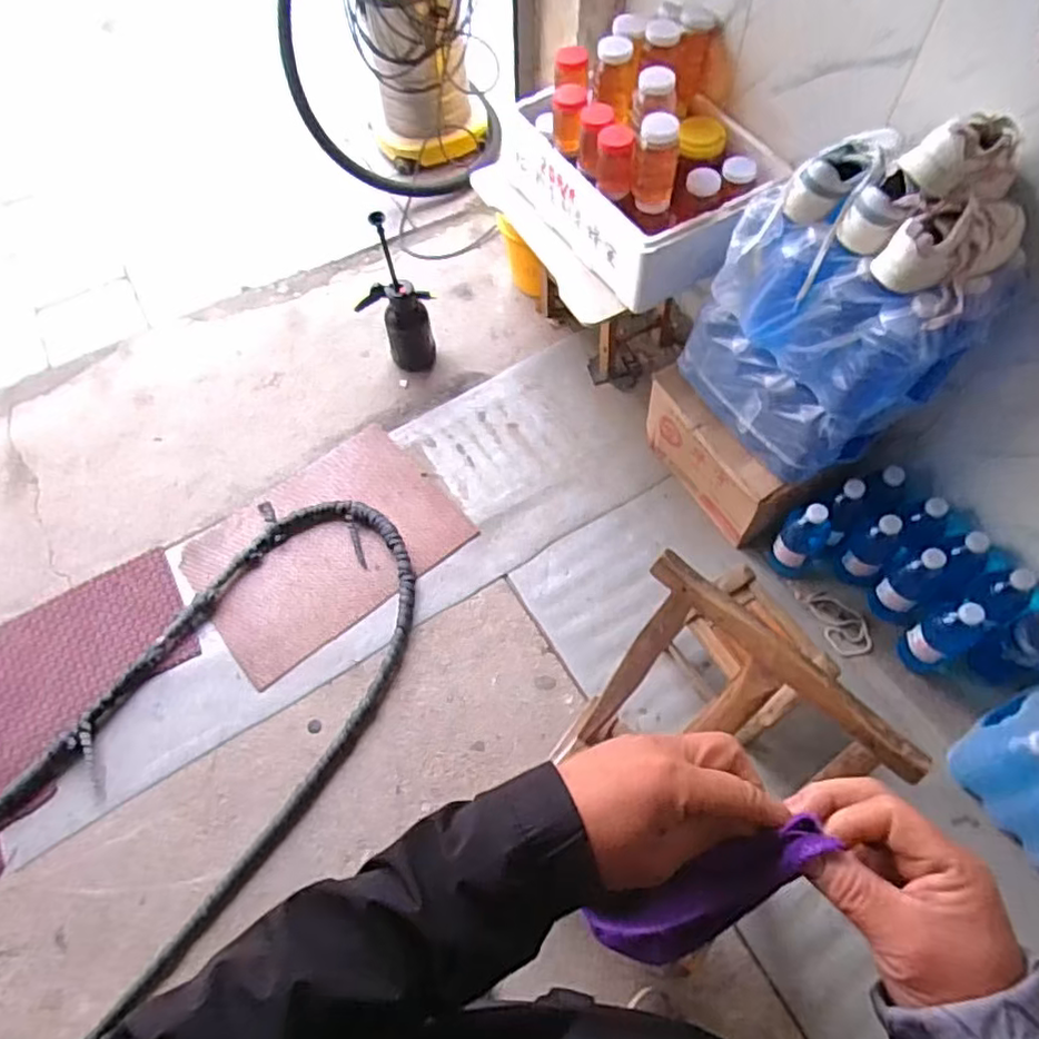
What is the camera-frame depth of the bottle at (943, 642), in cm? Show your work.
Opposite edges: (901, 661), (986, 614)
True size parallel to the image plane ≈ 21.0 cm
Size in the image = √((986 − 901)² + (661 − 614)²) = 97 px
Focal length ≈ 690 px
Distance = focal length × true size ÷ size in the image = 690 × 21.0 ÷ 97 = 149.4 cm
